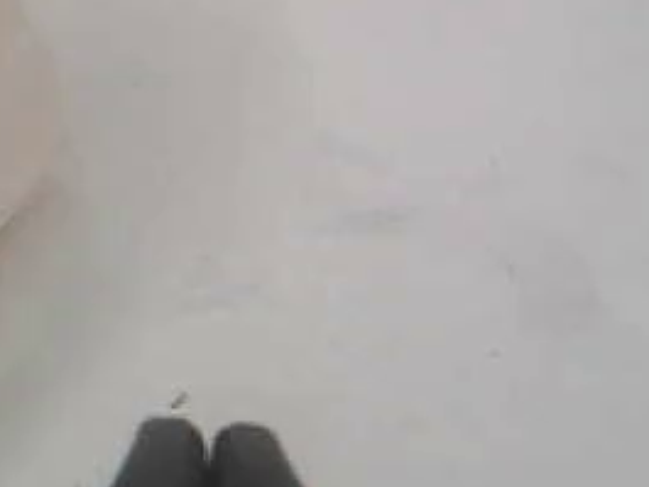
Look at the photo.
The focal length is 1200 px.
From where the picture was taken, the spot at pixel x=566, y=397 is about 37 cm away.
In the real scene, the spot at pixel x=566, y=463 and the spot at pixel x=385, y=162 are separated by 16 cm, point to point.
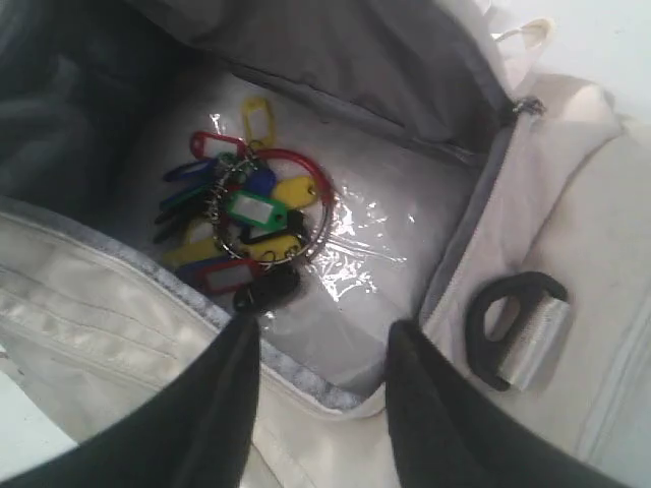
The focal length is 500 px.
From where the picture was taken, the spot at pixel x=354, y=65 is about 32 cm away.
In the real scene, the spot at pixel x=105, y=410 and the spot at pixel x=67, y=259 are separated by 9 cm, point to point.
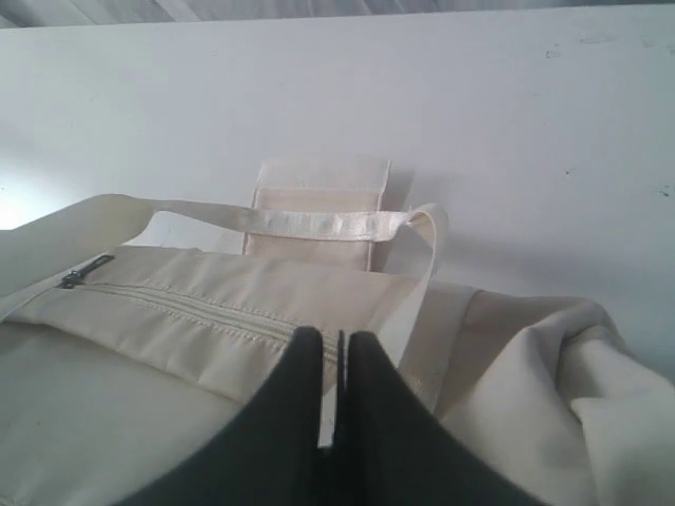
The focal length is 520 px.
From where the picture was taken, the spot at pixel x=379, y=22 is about 43 cm away.
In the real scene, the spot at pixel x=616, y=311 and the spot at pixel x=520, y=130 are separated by 13 cm, point to point.
